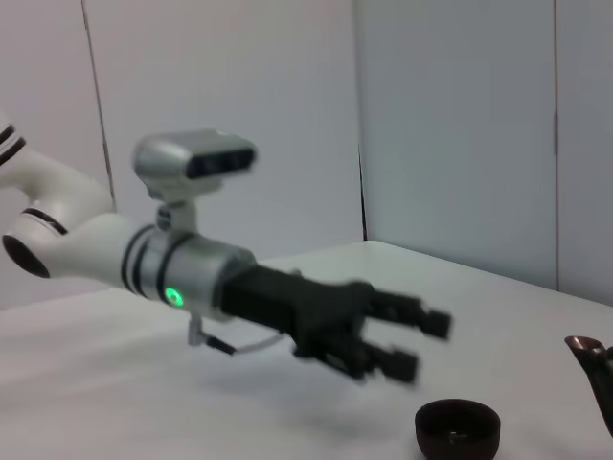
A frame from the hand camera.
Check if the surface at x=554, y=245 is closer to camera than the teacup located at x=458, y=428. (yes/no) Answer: No
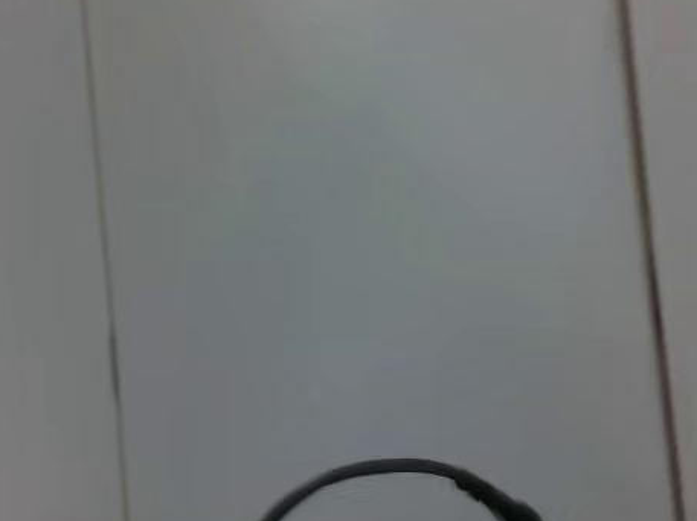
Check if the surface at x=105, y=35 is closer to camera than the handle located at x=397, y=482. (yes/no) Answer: No
